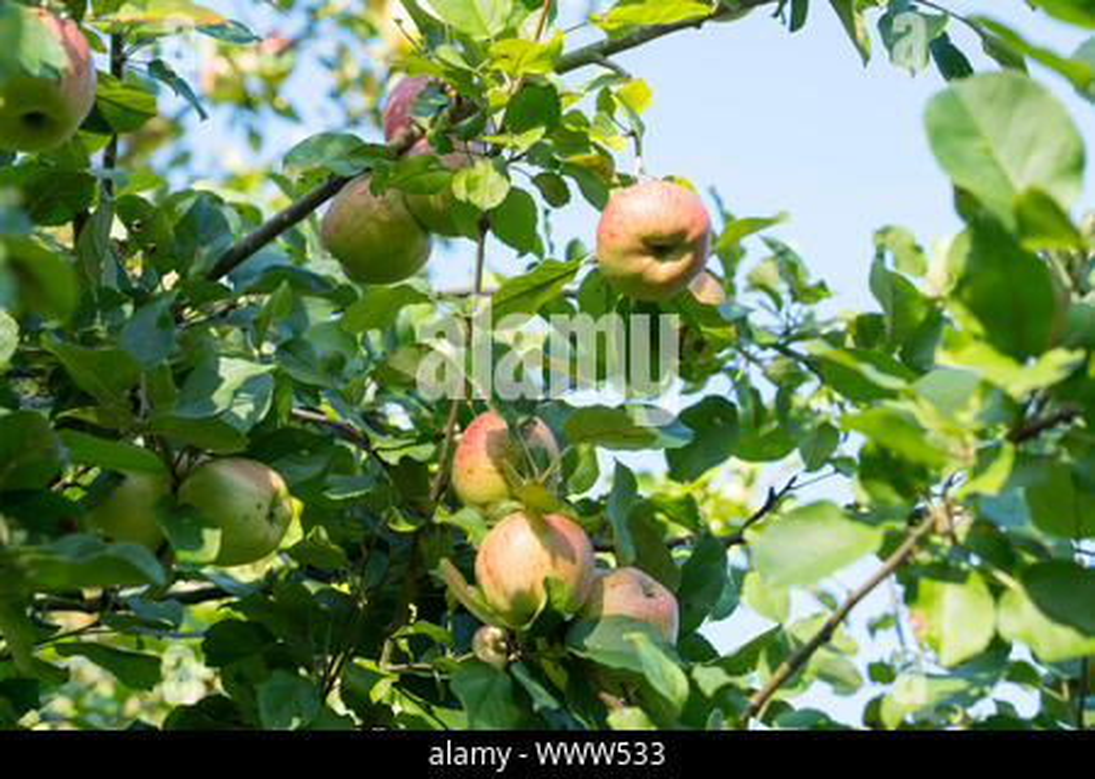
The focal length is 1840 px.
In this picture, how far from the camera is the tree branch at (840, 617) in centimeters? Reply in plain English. I'd say 90.2 cm.
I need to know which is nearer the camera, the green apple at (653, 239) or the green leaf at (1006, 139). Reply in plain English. Closer: the green leaf
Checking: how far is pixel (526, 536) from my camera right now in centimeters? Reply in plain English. Depth: 107.9 cm.
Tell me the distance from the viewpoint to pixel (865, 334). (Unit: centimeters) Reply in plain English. The depth is 122.3 cm.
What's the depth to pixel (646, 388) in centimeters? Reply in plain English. Estimated at 123.1 cm.
